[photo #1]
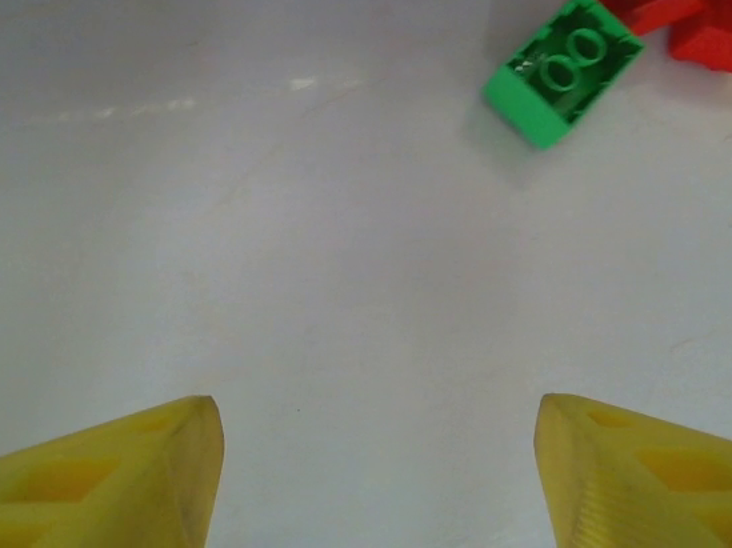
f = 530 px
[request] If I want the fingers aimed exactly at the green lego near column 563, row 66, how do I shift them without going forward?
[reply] 6.1 cm right, then 4.5 cm up
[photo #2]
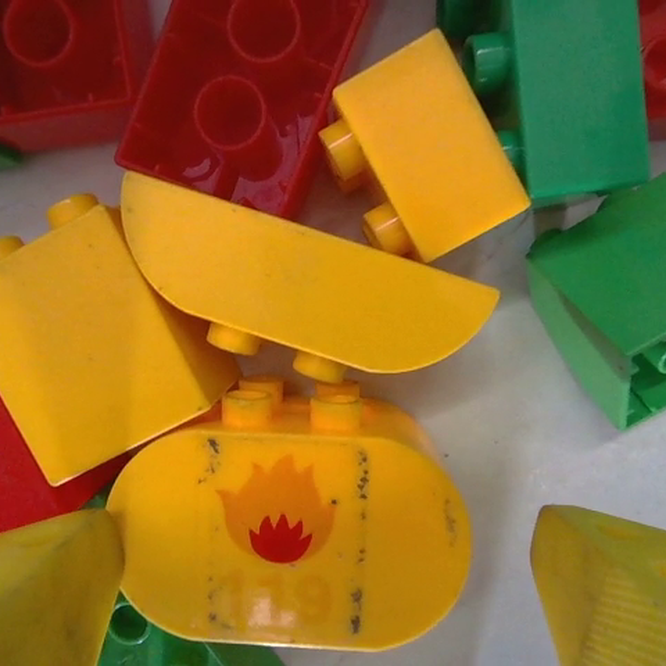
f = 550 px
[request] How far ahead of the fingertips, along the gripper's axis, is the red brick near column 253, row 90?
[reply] 3.2 cm
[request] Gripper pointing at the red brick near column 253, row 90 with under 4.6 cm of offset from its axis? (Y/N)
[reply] N
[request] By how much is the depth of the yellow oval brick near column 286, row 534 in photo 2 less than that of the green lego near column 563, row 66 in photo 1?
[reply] 8.0 cm
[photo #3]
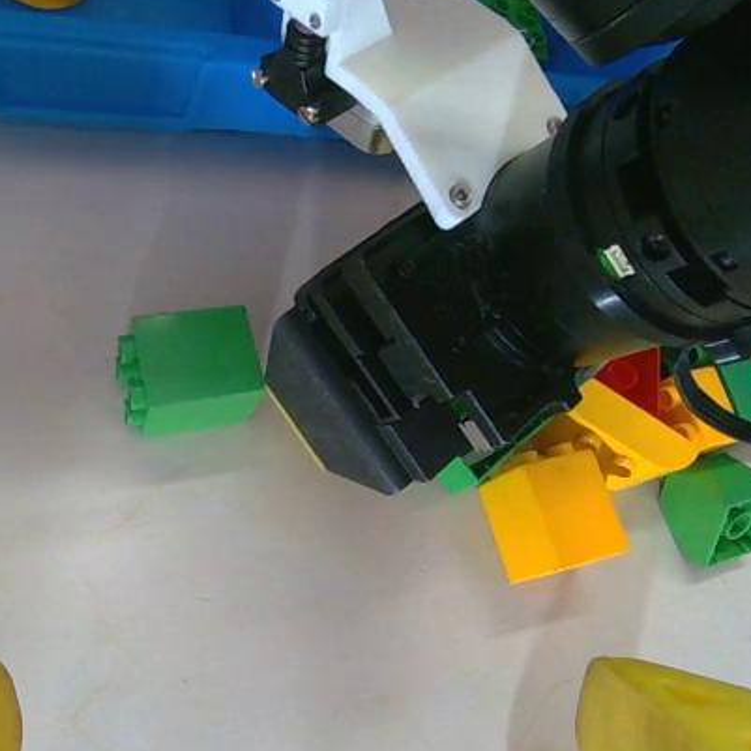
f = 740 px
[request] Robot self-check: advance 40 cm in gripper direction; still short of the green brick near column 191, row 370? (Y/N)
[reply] N
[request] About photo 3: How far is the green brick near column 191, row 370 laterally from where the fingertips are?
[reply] 3.3 cm left
